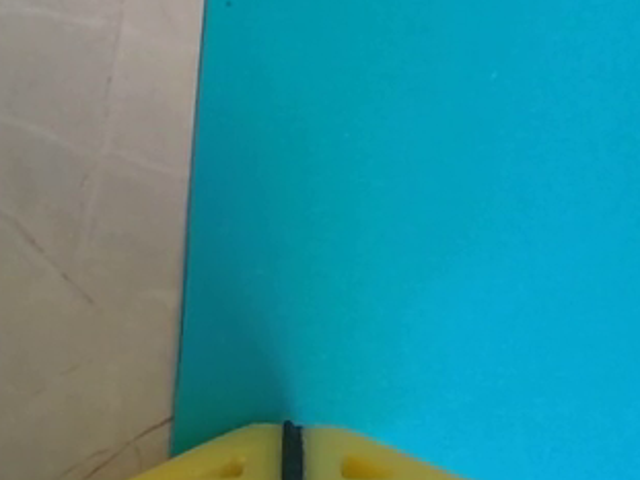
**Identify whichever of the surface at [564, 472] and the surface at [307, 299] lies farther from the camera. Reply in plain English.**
The more distant is the surface at [564, 472].

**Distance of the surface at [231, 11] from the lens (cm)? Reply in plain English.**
Around 7.6 centimetres.

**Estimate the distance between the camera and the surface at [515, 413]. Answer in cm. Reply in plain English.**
About 12.0 centimetres from the camera.

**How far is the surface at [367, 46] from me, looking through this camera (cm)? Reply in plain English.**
The depth is 8.7 centimetres.

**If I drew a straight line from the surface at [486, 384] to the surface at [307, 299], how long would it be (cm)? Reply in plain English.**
My estimate is 3.6 centimetres.

